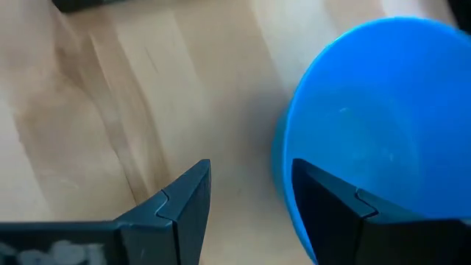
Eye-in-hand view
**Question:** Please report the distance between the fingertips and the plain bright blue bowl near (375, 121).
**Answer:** 8.5cm

